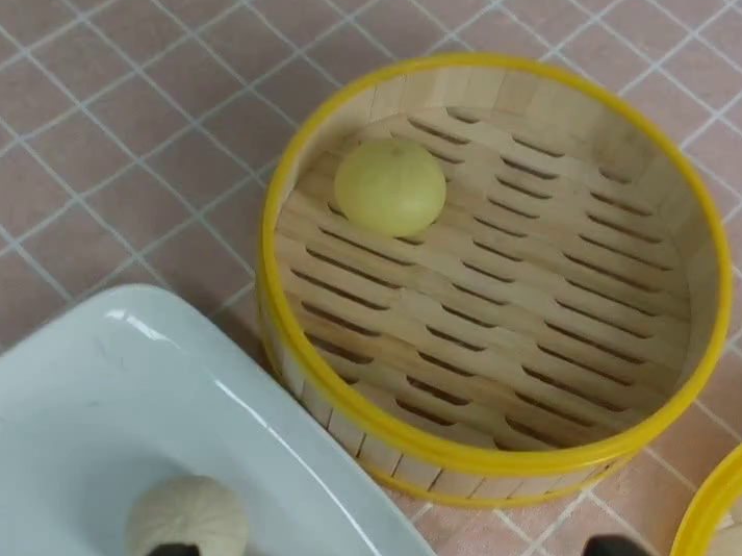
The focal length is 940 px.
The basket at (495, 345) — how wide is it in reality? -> 223 mm
